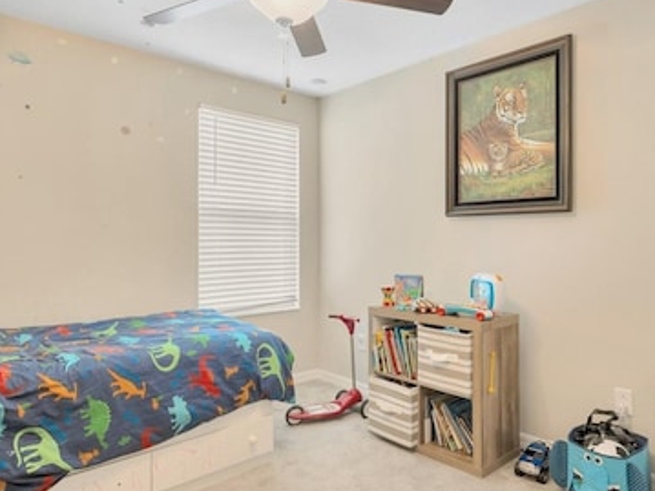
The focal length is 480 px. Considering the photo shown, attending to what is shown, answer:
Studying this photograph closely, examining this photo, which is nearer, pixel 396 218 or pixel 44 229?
pixel 44 229

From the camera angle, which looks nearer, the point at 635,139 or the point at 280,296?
the point at 635,139

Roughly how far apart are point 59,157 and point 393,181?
2.17m

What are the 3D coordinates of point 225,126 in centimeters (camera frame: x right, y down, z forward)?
(-76, -89, 364)

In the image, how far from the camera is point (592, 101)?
7.97ft

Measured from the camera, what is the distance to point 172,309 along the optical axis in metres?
3.38

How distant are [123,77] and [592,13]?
2787 millimetres

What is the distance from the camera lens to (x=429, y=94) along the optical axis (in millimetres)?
3228

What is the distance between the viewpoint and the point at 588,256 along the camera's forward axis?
2.46 meters

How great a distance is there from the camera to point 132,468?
7.07 feet

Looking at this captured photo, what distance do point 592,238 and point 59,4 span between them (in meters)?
3.06

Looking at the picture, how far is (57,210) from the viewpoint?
2.92m

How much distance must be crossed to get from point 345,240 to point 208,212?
110 centimetres

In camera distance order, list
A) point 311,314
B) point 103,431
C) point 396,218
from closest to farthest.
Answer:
point 103,431 < point 396,218 < point 311,314

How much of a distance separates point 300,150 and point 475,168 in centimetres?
163

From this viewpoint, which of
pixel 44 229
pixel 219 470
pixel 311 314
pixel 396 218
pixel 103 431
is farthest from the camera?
pixel 311 314

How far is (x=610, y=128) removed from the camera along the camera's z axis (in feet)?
7.76

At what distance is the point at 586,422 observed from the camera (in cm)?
242

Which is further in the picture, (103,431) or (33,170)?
(33,170)

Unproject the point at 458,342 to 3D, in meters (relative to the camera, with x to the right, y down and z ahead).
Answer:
(0.71, 0.52, 2.53)

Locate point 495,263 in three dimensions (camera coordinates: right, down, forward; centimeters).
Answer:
(103, 11, 287)

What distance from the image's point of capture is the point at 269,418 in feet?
8.55

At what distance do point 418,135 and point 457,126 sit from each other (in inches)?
13.8
